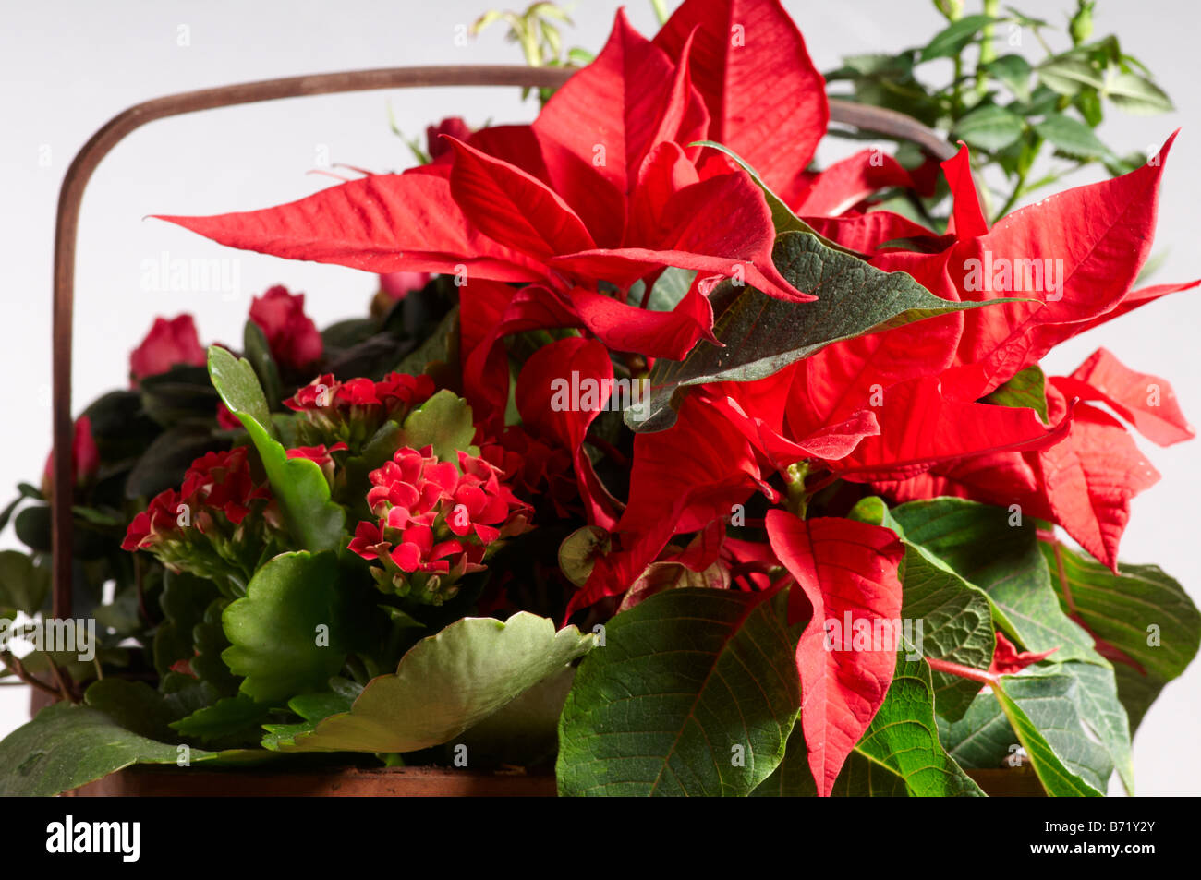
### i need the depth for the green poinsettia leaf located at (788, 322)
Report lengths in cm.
42.0 centimeters

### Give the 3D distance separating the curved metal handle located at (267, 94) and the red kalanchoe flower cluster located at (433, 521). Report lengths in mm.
208 millimeters

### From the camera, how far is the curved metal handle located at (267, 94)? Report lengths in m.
0.580 meters

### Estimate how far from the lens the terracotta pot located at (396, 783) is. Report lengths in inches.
18.2 inches

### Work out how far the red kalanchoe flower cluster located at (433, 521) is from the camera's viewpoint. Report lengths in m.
0.452 meters

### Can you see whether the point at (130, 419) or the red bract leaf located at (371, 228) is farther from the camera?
the point at (130, 419)

